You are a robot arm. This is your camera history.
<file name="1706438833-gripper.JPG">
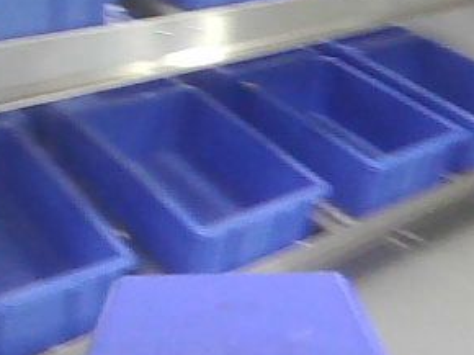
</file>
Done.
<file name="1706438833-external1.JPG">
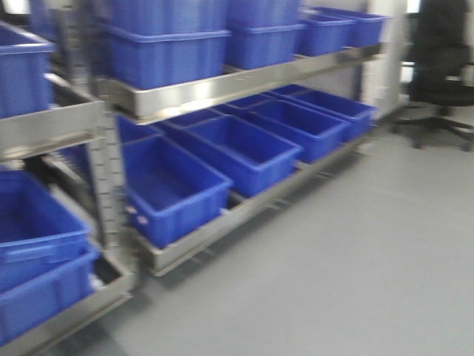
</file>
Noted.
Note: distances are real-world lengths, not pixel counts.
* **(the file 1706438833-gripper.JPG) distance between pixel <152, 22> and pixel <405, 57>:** 1.51 metres
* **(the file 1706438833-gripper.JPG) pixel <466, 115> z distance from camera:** 2.13 metres
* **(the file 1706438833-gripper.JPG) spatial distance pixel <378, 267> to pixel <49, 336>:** 1.13 metres
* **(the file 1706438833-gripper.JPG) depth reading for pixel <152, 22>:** 1.17 metres
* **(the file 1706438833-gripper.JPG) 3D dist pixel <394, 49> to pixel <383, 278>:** 0.74 metres
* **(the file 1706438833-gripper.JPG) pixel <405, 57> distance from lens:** 2.53 metres
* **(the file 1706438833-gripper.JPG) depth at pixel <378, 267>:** 2.22 metres
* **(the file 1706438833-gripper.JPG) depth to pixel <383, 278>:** 2.18 metres
